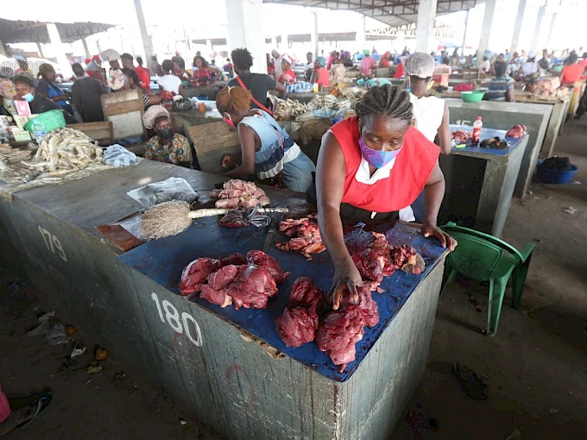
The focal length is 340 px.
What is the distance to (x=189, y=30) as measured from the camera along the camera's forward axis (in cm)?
3100

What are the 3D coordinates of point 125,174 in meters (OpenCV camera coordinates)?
(-1.68, -0.45, 3.34)

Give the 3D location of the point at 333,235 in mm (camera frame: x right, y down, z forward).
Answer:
(197, 80, 1710)

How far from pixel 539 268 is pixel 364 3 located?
22778 millimetres

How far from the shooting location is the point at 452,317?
3.51m

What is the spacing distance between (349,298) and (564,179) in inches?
277

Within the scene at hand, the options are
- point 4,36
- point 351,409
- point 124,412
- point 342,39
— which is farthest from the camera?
point 342,39

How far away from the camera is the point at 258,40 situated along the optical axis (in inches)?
325

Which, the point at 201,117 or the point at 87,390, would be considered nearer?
the point at 87,390

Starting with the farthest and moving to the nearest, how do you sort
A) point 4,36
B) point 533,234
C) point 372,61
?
point 4,36
point 372,61
point 533,234

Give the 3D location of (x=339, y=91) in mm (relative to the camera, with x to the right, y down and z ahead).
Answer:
(954, -2681, 7171)

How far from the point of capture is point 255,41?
823 cm

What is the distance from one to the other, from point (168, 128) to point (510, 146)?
4.38 meters

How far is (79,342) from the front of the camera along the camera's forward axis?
3315mm

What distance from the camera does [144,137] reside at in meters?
5.75

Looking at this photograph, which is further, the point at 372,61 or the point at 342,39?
the point at 342,39

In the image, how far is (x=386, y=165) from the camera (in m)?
1.95

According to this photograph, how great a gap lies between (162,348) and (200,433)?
2.61 ft

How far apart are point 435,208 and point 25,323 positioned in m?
4.24

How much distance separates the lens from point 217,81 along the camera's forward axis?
11503 millimetres

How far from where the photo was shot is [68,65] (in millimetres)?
16193

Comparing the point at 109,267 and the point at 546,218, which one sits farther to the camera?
the point at 546,218

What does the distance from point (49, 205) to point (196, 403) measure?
1921mm
